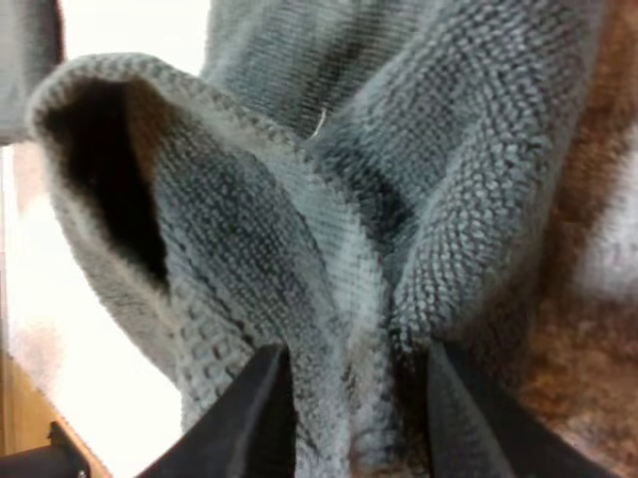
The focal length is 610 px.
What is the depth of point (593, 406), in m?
0.118
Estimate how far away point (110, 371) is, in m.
0.319
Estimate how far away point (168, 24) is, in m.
0.245
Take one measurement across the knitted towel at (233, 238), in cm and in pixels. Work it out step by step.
Actual size ≈ 11.0 cm
Edges: (68, 238), (539, 238)
Apparent size = 539 − 68 = 471 px
